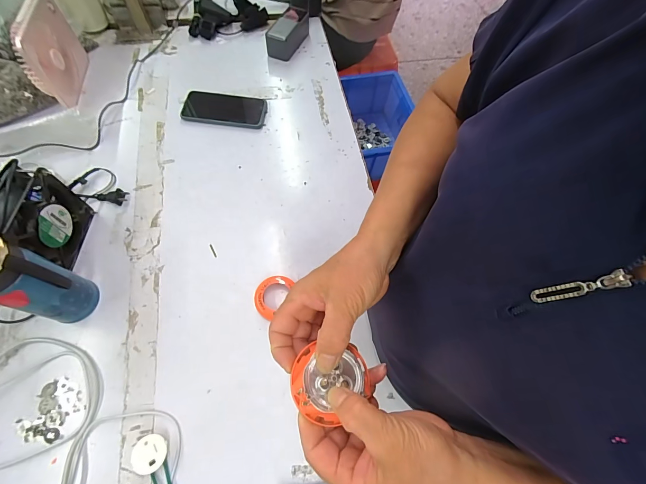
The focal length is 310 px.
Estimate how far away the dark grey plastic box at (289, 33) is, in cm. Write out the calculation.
Opposite edges: (305, 10), (270, 57)
Physical size across the view ~ 13.1 cm
Apparent size = sqrt((305 - 270)**2 + (57 - 10)**2) = 59 px
Distance from the camera = focal length * physical size / apparent size = 310 * 13.1 / 59 = 68.8 cm
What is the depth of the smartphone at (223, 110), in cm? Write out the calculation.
Opposite edges: (183, 104), (265, 115)
Physical size across the view ~ 16.7 cm
Apparent size = sqrt((265 - 183)**2 + (115 - 104)**2) = 83 px
Distance from the camera = focal length * physical size / apparent size = 310 * 16.7 / 83 = 62.4 cm
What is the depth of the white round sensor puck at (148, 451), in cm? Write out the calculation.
Opposite edges: (149, 434), (148, 475)
Physical size across the view ~ 4.9 cm
Apparent size = sqrt((149 - 148)**2 + (475 - 434)**2) = 41 px
Distance from the camera = focal length * physical size / apparent size = 310 * 4.9 / 41 = 37.0 cm
